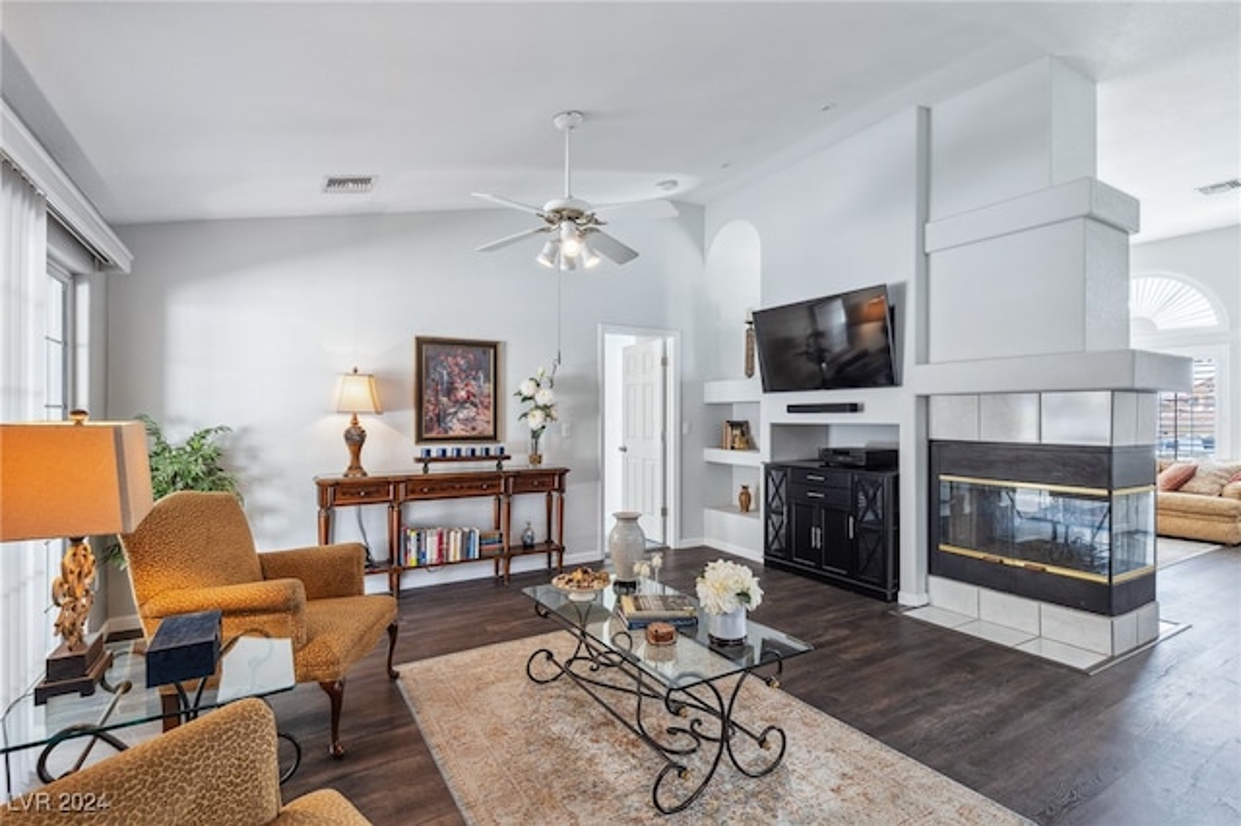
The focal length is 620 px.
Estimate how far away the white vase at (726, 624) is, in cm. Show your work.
Opposite edges: (707, 626), (747, 626)
True size ~ 15.7 cm
Size in the image = 747 - 707 = 40 px
Distance = focal length * true size / size in the image = 620 * 15.7 / 40 = 243.3 cm
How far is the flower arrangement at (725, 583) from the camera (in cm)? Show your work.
Opposite edges: (695, 591), (763, 591)
True size ~ 26.3 cm
Size in the image = 763 - 695 = 68 px
Distance = focal length * true size / size in the image = 620 * 26.3 / 68 = 239.8 cm
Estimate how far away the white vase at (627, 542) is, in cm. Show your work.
Opposite edges: (623, 511), (629, 582)
True size ~ 35.5 cm
Size in the image = sqrt((629 - 623)**2 + (582 - 511)**2) = 71 px
Distance = focal length * true size / size in the image = 620 * 35.5 / 71 = 310.0 cm
